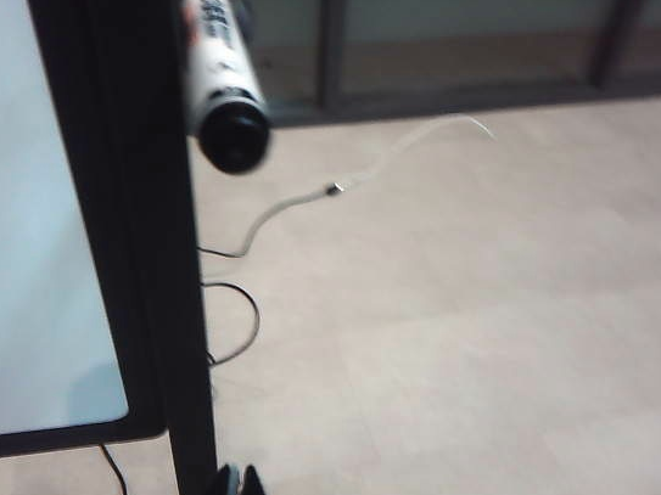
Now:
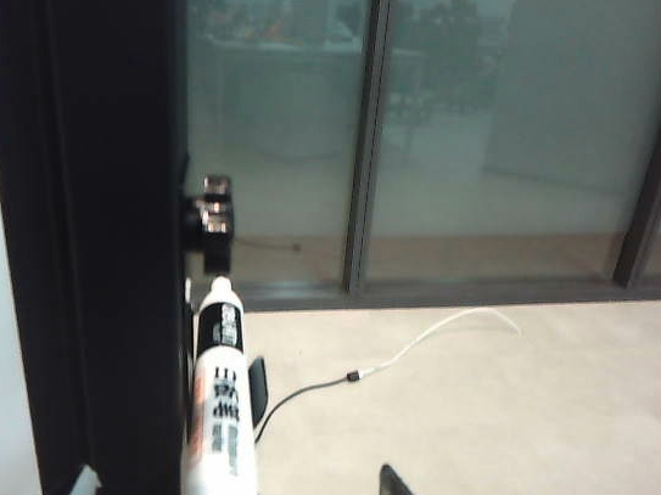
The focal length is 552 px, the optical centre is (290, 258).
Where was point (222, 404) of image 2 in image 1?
[210, 14]
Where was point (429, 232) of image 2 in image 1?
[407, 38]
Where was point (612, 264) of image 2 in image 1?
[591, 65]
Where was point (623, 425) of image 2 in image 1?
[586, 218]
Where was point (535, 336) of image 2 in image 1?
[509, 142]
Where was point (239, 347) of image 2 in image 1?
out of view
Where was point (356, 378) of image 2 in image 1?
[335, 191]
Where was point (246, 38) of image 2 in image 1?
out of view
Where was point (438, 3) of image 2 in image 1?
out of view
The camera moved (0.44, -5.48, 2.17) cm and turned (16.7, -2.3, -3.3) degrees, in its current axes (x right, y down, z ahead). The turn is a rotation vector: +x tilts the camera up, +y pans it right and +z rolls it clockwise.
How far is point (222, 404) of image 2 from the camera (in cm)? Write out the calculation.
Same point in image 1: (210, 14)
Lens distortion: small
Without the rotation = (210, 14) rotated by (-16.7, 2.3, 3.3) degrees = (247, 186)
Shift in y = 186 - 404 = -218 px
Pixels from centre = 186 - 258 = -72 px
Depth = (focal length · move down - pixels from centre · move ahead) / shift = (552 · (-5.48) - (-72) · 2.17) / (-218) = (-3024.96 - (-156.24)) / (-218) = -2868.72 / (-218) = 13.2 cm
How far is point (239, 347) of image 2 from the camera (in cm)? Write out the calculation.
Same point in image 1: out of view, so can't triangulate
Depth ≈ 16.0 cm
